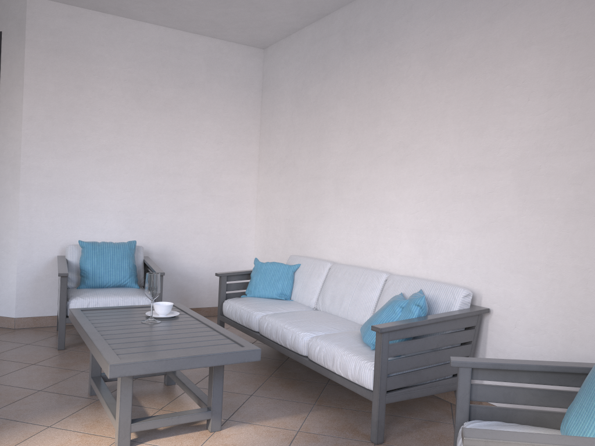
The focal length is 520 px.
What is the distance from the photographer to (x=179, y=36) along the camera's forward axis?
5.14 m

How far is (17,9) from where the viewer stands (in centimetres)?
448

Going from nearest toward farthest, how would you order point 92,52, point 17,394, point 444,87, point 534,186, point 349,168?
point 534,186, point 17,394, point 444,87, point 349,168, point 92,52

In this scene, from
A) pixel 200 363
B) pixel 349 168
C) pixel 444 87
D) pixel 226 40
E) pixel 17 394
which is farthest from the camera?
pixel 226 40

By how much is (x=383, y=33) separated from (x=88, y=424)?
3.26 meters

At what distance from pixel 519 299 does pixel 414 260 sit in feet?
2.74

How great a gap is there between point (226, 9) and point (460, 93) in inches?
93.0

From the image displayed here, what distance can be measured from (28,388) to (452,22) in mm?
3483

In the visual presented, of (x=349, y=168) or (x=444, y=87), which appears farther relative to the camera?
(x=349, y=168)

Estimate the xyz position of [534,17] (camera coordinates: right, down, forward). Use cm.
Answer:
(129, -112, 281)

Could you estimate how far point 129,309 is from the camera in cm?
330

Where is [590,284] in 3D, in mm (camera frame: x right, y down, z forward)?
(1421, 298, 2502)

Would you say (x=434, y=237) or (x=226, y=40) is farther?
(x=226, y=40)

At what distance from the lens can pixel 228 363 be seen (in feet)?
7.95

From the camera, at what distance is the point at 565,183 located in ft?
8.61

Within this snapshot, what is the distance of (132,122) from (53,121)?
69cm

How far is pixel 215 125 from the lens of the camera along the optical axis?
538cm

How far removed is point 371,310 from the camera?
3478mm

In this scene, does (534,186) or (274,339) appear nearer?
(534,186)

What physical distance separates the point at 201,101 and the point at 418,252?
9.58 ft

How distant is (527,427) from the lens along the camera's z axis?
1.86 metres

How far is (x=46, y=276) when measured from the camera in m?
4.62

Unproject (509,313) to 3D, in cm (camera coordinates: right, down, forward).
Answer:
(119, 51, 288)
